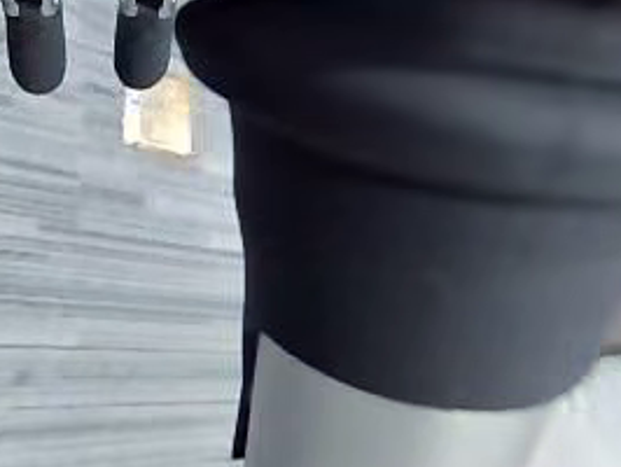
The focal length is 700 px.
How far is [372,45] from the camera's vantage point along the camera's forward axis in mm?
55

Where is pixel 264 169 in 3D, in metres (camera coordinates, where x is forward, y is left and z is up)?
(0.063, 0.004, 0.006)

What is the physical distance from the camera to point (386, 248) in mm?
58

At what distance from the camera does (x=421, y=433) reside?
0.065m

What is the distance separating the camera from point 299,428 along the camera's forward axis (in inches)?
2.72

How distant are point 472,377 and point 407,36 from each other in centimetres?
2.8

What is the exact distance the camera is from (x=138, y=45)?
0.544 ft

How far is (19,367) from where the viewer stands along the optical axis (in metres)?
0.691

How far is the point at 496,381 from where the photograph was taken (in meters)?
0.064

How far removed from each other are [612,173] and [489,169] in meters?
0.010

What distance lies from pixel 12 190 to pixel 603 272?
704mm

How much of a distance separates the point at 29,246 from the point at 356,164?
70.7cm

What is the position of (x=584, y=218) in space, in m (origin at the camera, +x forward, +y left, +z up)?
(0.062, -0.021, 0.001)

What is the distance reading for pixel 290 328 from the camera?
65 millimetres

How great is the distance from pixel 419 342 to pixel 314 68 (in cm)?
2.4

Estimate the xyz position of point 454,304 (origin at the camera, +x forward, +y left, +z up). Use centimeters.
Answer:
(6.0, -1.1, -0.5)

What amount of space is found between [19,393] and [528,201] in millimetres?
724

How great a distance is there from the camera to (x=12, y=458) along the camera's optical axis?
68.6 centimetres
